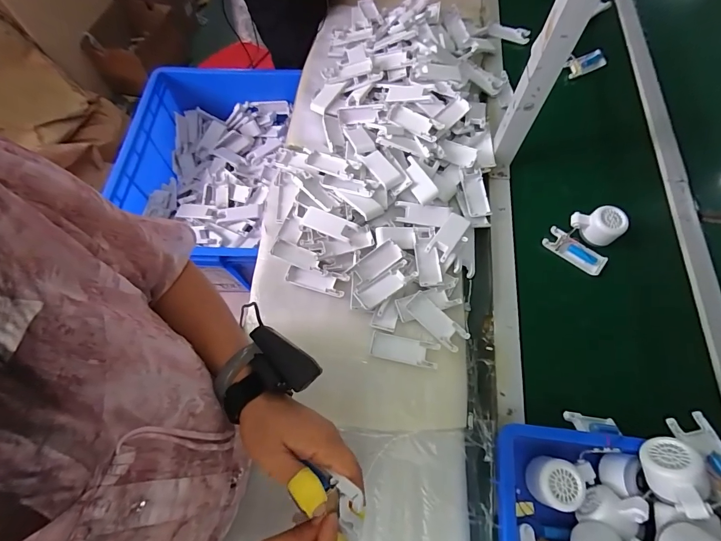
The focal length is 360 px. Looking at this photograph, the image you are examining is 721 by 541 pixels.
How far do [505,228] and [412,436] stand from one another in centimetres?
40.1

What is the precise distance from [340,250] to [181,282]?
0.939 ft

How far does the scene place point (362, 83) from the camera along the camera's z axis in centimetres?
74.4

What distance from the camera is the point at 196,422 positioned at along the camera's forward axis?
0.288m

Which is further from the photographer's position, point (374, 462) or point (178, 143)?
point (178, 143)

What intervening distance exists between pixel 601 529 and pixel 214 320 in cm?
51.2

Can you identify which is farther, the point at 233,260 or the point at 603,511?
the point at 233,260

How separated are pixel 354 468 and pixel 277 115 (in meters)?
0.917

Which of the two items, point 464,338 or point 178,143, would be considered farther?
point 178,143

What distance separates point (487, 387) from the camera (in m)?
0.558

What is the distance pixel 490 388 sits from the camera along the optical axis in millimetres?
558

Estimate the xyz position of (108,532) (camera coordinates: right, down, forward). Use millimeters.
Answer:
(-155, 162, 225)

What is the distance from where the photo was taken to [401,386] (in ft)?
1.778

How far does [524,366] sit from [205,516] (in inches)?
19.11

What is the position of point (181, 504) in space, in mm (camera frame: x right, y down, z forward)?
(-133, 174, 270)

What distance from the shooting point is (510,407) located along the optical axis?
544mm

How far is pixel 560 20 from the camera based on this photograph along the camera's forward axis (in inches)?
19.03

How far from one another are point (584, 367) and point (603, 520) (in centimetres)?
19.5

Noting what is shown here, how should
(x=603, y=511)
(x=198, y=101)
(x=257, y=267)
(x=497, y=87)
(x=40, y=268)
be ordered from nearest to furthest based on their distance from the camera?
(x=40, y=268) < (x=603, y=511) < (x=257, y=267) < (x=497, y=87) < (x=198, y=101)

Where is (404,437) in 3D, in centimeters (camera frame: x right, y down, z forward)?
(6.3, 23.9, 51.9)

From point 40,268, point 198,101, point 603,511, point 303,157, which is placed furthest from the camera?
point 198,101

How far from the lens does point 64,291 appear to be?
0.723 feet

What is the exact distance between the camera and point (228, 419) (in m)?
0.334
